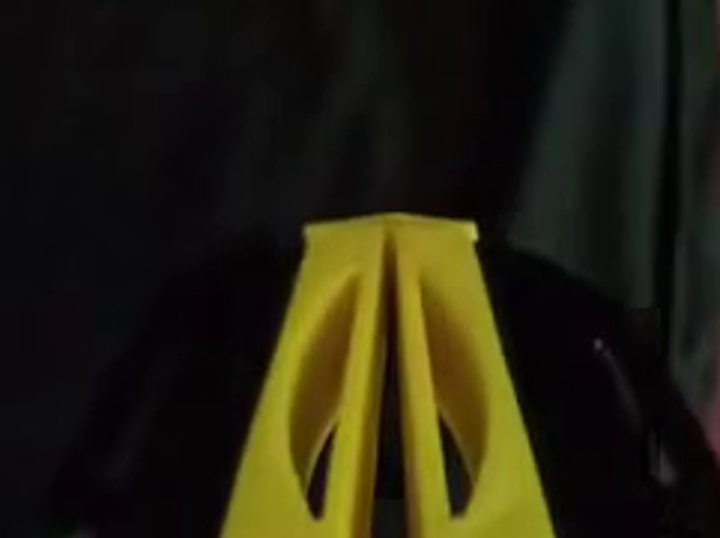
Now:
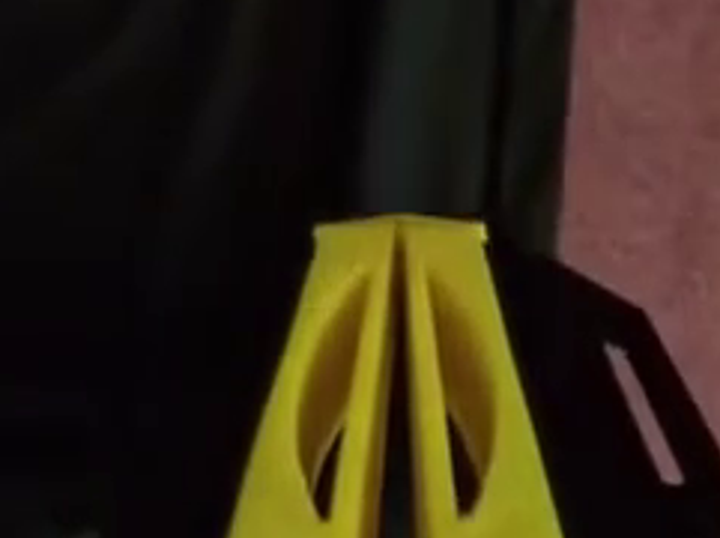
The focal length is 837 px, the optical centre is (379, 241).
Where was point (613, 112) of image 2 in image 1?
out of view
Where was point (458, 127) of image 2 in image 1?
out of view
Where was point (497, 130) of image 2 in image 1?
out of view
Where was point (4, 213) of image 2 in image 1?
out of view
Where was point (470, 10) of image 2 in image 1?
out of view
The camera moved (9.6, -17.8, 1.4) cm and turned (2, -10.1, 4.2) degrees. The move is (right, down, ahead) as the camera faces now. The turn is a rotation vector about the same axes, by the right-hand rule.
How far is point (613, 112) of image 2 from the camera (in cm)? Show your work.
Same point in image 1: out of view, so can't triangulate
Estimated depth ~ 21.1 cm
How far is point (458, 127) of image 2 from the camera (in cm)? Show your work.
Same point in image 1: out of view, so can't triangulate
Estimated depth ~ 21.3 cm
